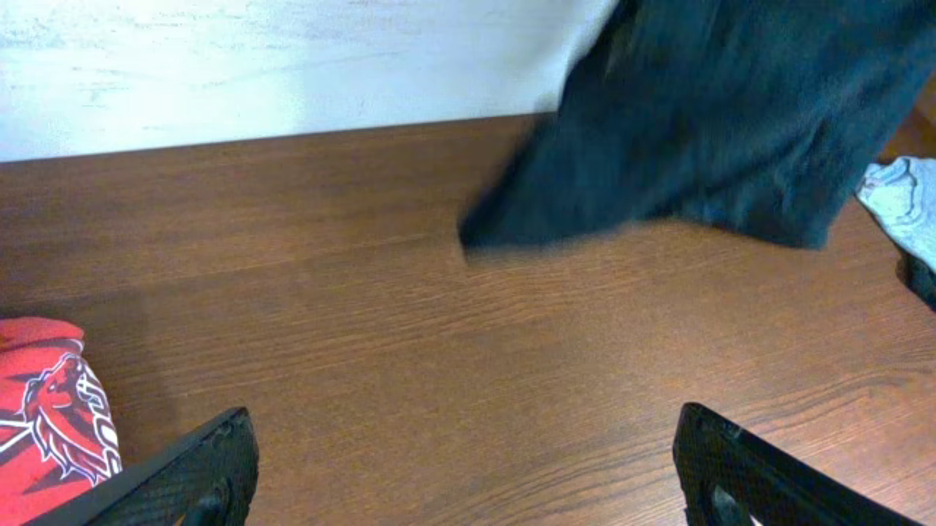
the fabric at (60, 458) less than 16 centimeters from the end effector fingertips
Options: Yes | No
No
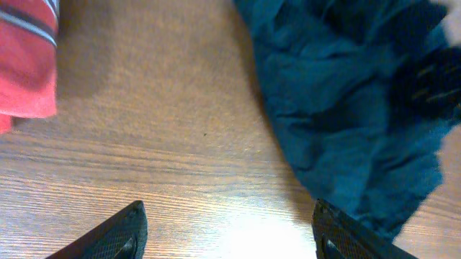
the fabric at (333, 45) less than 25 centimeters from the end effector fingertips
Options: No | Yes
Yes
